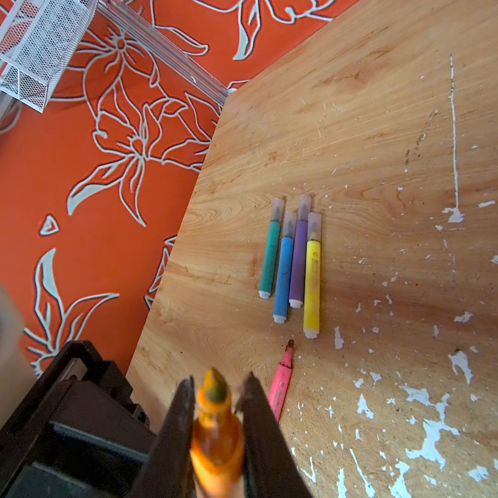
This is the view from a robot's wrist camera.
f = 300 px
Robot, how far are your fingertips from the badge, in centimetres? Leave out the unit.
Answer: not in this picture
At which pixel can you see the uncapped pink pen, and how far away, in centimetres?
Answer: (281, 380), 30.6 centimeters
